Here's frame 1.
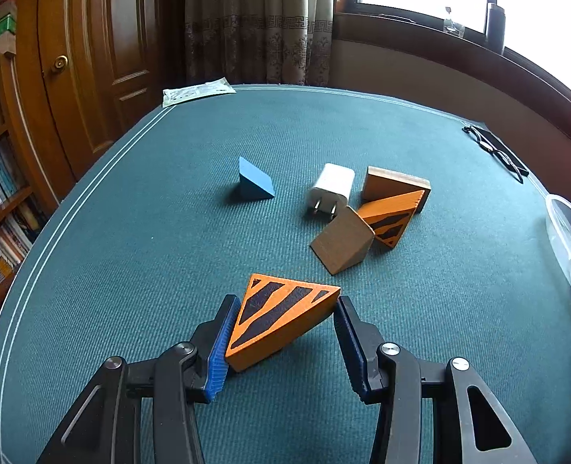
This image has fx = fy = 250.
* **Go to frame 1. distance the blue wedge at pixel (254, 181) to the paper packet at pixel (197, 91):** 36.9 cm
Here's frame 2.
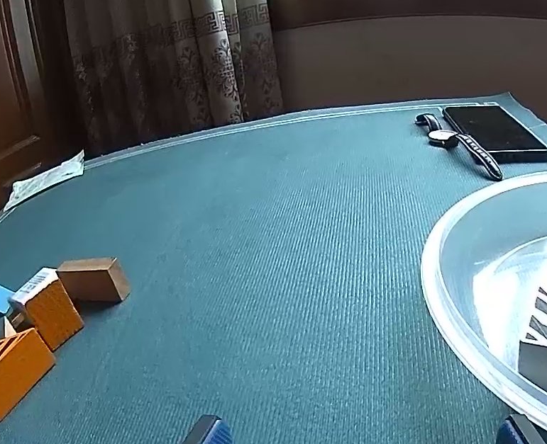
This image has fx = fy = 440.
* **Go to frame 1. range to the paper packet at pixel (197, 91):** 42.2 cm
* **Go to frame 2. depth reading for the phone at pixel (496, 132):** 40.1 cm
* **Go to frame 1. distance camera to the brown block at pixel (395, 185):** 19.2 cm
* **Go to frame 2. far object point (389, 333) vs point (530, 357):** point (389, 333)
